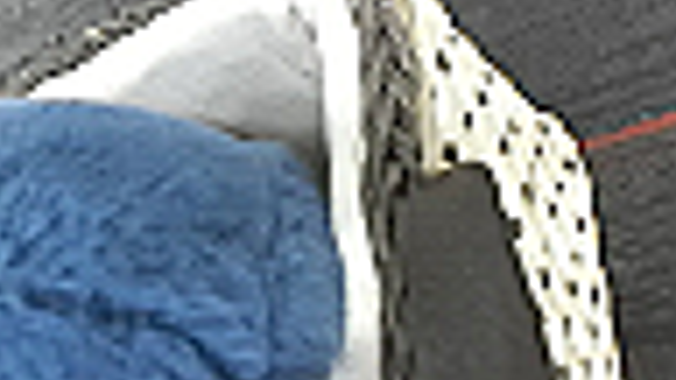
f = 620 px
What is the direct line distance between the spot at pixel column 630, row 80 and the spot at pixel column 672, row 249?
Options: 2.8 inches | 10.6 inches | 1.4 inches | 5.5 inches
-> 5.5 inches
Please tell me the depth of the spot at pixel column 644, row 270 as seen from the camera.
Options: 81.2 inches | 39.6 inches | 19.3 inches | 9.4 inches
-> 19.3 inches
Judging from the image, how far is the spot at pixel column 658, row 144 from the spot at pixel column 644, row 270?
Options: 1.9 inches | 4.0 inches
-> 4.0 inches
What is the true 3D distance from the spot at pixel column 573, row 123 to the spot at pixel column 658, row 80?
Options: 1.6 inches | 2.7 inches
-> 2.7 inches
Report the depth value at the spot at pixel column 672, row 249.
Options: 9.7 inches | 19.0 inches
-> 19.0 inches
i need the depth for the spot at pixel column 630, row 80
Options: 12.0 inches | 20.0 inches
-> 20.0 inches
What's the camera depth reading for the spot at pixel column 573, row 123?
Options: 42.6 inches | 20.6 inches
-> 20.6 inches
